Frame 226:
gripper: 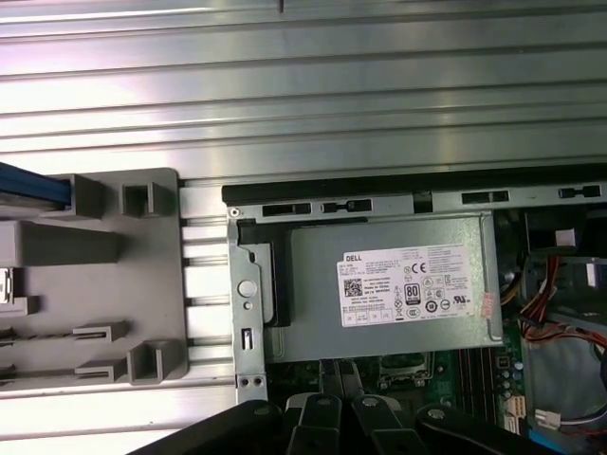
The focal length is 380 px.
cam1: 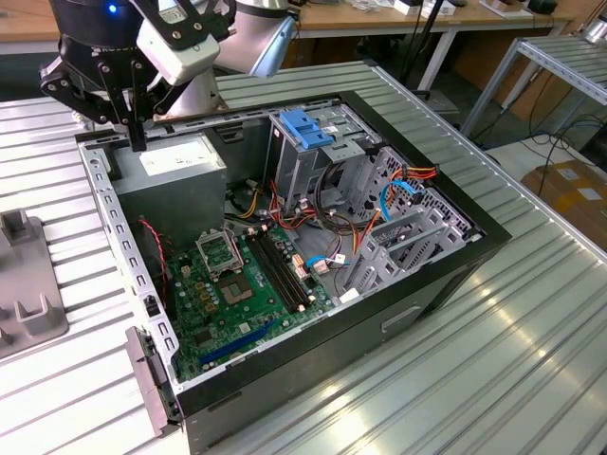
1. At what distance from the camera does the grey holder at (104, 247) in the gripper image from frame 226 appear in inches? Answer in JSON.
{"value_in": 13.5}
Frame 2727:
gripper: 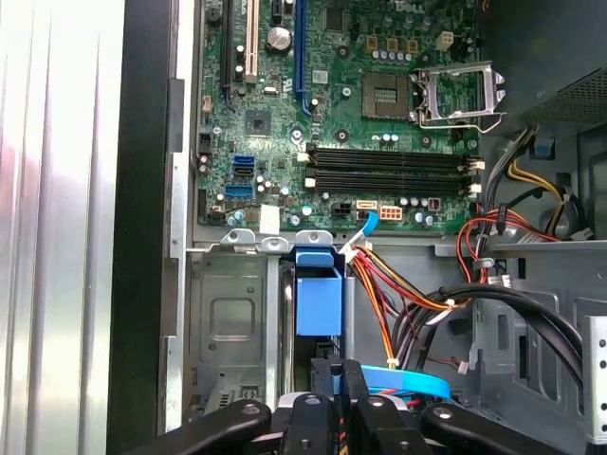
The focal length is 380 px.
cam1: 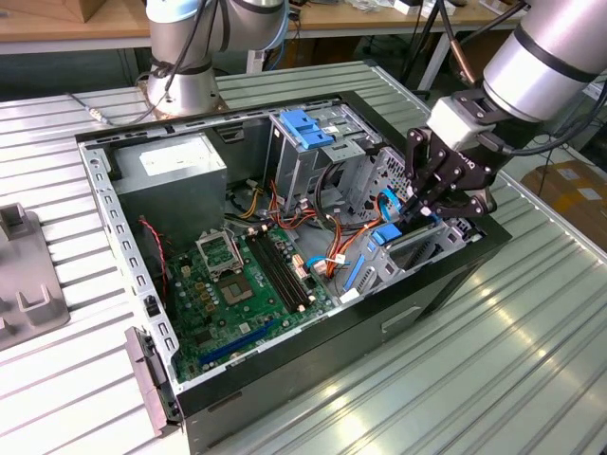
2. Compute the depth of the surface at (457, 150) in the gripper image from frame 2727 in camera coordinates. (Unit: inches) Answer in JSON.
{"value_in": 13.5}
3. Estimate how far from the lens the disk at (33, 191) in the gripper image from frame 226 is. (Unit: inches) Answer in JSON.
{"value_in": 11.3}
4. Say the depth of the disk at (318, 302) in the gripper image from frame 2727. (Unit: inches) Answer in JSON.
{"value_in": 6.9}
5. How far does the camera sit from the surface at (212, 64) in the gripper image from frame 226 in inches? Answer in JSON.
{"value_in": 15.0}
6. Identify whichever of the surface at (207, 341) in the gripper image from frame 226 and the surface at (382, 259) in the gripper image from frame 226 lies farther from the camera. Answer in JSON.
{"value": "surface at (207, 341) in the gripper image from frame 226"}
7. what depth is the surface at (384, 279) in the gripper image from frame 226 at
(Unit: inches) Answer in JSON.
{"value_in": 8.5}
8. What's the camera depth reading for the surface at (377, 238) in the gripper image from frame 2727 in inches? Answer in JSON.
{"value_in": 13.3}
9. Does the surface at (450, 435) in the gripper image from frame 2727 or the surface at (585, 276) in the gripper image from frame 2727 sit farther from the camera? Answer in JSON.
{"value": "surface at (585, 276) in the gripper image from frame 2727"}
